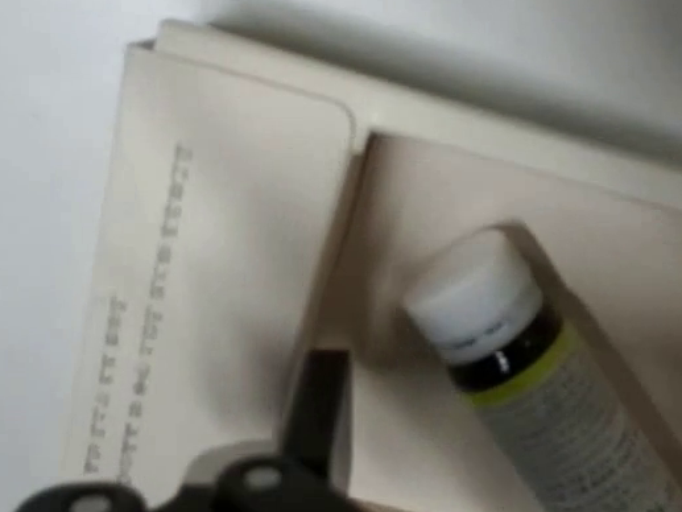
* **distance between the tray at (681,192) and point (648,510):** 60 mm
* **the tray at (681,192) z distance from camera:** 149 mm
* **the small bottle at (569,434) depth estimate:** 164 mm
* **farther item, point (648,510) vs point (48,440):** Point (48,440)
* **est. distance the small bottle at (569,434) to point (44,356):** 104 mm
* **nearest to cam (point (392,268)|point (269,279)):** Point (269,279)
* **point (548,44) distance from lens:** 166 mm
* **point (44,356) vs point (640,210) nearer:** Point (640,210)
